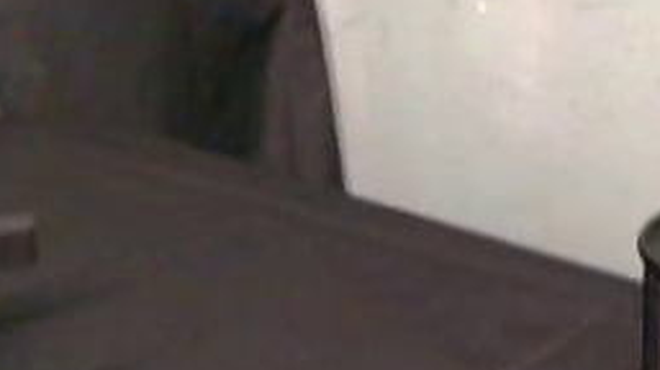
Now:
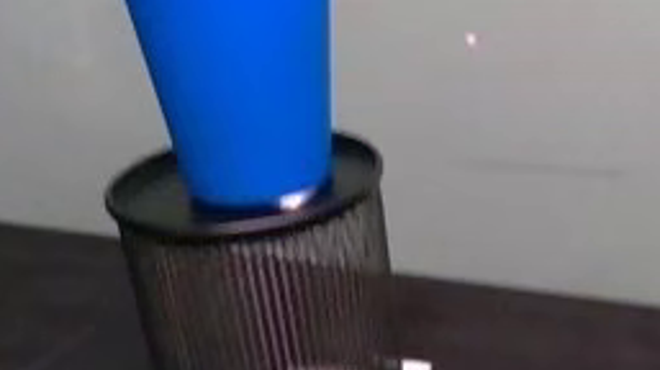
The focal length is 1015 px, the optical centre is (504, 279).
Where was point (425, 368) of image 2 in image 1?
out of view
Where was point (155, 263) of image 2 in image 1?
out of view
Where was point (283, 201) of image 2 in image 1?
out of view
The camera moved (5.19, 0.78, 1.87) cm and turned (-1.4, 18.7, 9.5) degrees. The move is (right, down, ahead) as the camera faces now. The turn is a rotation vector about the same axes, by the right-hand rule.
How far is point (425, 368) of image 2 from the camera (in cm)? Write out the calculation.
Match in image 1: out of view, so can't triangulate
Depth by eye: about 39.2 cm
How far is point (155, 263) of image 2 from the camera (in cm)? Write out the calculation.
Match in image 1: out of view, so can't triangulate
Depth by eye: about 28.9 cm
